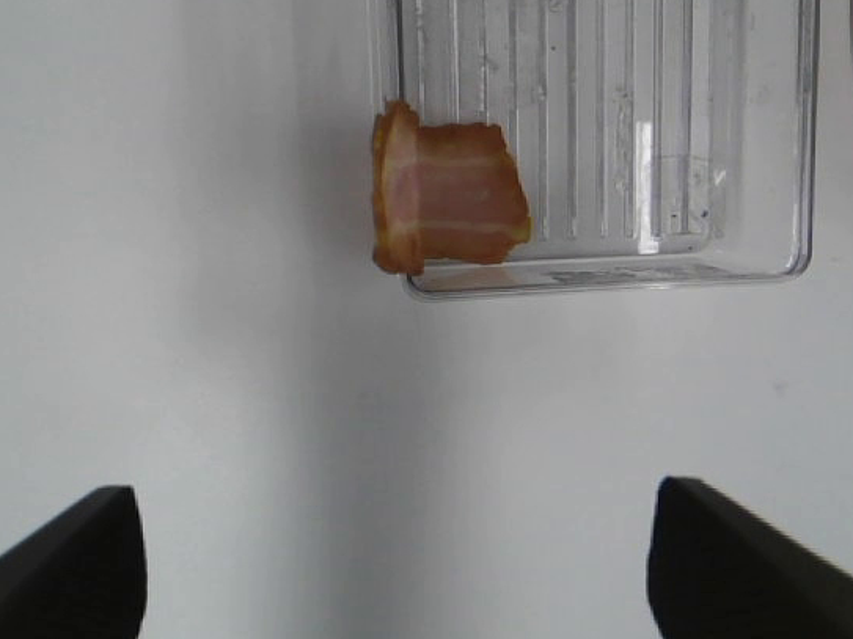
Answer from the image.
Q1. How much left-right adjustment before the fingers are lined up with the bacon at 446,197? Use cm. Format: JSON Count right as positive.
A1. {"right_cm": 2.1}

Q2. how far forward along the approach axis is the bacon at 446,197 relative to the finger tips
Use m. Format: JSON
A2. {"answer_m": 0.173}

